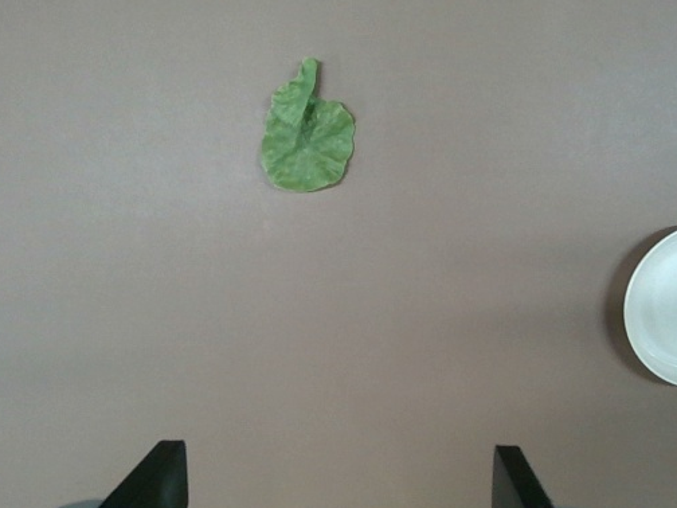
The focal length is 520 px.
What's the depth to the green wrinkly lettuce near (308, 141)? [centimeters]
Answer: It's roughly 59.7 cm from the lens.
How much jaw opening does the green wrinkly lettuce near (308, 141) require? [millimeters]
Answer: Around 100 mm across.
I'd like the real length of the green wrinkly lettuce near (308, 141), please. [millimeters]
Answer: around 145 mm
